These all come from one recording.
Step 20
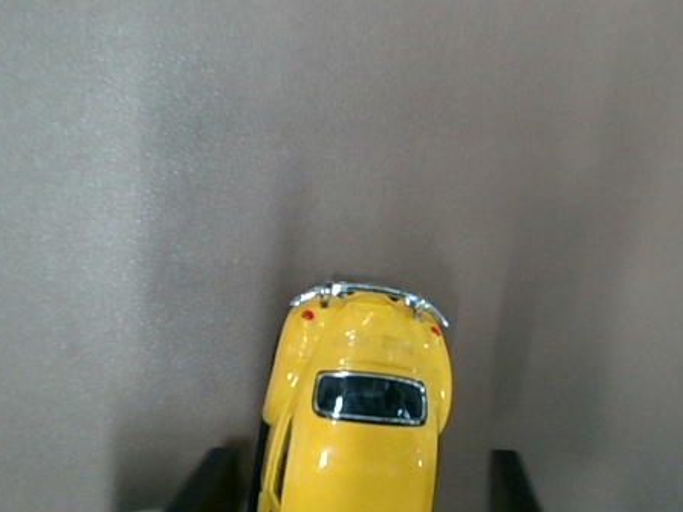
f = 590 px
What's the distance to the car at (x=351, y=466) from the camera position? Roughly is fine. 126 millimeters
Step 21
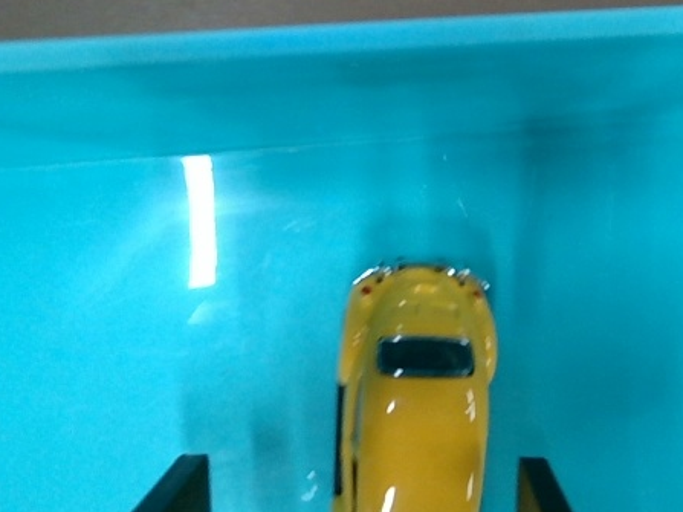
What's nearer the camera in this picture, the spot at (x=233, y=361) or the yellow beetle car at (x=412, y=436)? The yellow beetle car at (x=412, y=436)
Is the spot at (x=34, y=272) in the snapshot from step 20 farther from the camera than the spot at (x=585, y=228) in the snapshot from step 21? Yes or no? No
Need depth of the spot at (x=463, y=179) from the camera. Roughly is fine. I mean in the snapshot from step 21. 174 millimeters
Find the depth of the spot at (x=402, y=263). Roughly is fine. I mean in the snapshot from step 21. 178 millimeters
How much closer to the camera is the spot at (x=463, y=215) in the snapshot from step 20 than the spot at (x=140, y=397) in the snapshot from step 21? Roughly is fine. 26 millimeters
